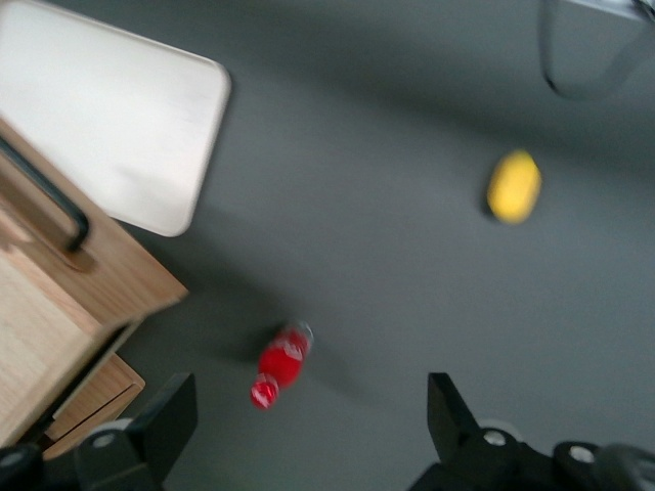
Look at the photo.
### The surface at (61,266) and the drawer at (46,307): distance? [cm] Roughly is fine. Write numbers in words.
Four centimetres

### In terms of depth, which comes first from the camera: the drawer at (46,307) or the surface at (276,462)?
The drawer at (46,307)

### In this picture, how far from the camera is the surface at (315,89)? [cm] Roughly is fine. Write numbers in words.
Fifty-six centimetres

### How far from the camera would you say the surface at (61,266) is? [cm] Roughly is fine. Write numbers in words.
Thirty-one centimetres

